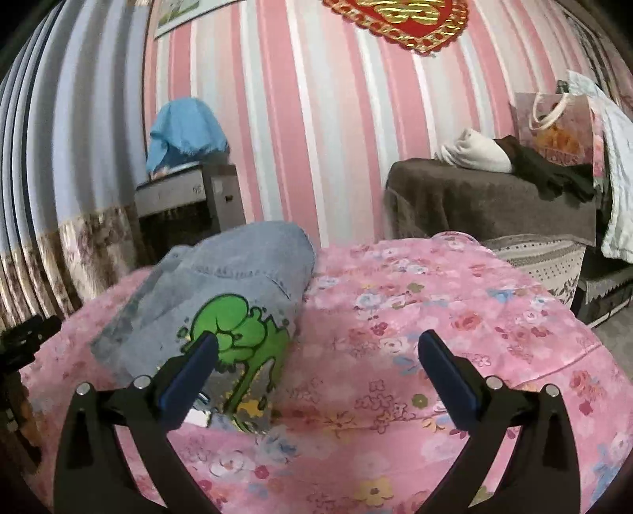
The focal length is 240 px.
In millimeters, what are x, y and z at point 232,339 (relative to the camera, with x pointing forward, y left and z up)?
(187, 70, -67)

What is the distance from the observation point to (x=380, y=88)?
819mm

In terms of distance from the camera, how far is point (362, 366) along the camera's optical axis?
219 mm

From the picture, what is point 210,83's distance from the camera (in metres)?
0.843

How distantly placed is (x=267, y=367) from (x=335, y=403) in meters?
0.065

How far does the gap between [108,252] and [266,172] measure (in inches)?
29.66

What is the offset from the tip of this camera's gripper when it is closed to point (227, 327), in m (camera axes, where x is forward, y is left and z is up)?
(0.067, 0.078, -0.023)

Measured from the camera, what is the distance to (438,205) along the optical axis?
55.8 cm

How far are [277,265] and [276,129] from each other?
2.820 ft

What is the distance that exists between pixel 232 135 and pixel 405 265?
36.81 inches

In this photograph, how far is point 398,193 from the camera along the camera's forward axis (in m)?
0.784

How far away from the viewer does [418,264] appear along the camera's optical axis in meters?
0.426

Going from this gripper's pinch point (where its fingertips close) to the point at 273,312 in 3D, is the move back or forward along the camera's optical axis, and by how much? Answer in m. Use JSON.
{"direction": "forward", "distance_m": 0.092}

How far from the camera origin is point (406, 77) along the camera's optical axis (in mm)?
784

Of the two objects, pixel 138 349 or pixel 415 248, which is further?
pixel 415 248

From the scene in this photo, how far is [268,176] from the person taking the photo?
1.004 metres

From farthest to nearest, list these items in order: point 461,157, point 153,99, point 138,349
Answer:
point 153,99, point 461,157, point 138,349

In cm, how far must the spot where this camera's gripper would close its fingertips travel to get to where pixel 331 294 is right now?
25.0

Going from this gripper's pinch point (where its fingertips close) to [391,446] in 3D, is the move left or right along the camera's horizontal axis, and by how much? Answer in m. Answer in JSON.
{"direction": "right", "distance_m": 0.054}

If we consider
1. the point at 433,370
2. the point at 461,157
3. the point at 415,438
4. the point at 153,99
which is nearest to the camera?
the point at 433,370

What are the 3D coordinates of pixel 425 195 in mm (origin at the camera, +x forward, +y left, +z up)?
(590, -293, 172)

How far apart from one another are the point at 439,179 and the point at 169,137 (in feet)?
3.069

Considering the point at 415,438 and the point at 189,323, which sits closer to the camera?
the point at 415,438

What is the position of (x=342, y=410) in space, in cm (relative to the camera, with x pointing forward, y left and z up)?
(17.0, -2.1, -12.2)

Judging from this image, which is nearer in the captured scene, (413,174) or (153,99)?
(413,174)

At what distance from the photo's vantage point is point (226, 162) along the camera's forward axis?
38.59 inches

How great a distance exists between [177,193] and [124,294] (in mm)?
402
